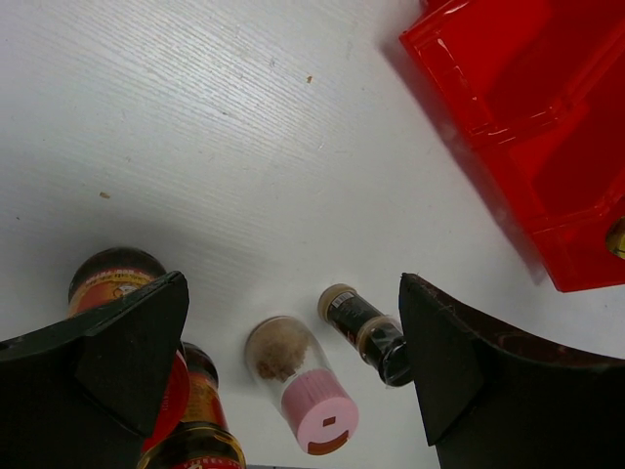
What is the forward (approach-axis) distance from the jaw tips to the red tray near (525, 72)? Report lengths in cm. Leave out the unit. 24.9
Is the target, the jar near (285, 357), left or right of where the fingers are? left
How far in front of the end effector tip, along its axis, is the jar near (285, 357)? Report lengths in cm. Leave out the unit. 3.5
How far does the red tray near (525, 72) sit to either side of the jaws? Report lengths in cm. 20.1 to the right
